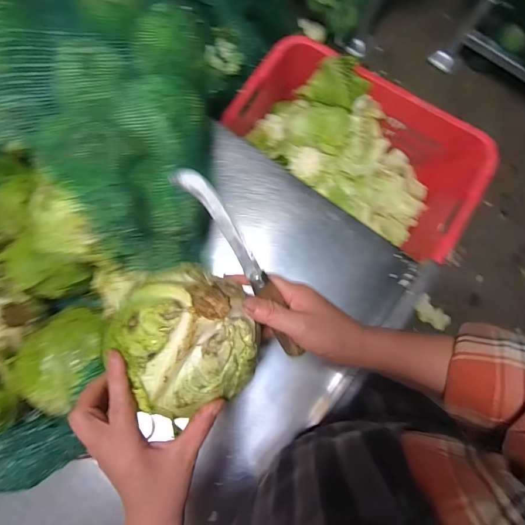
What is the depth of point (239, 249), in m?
0.302
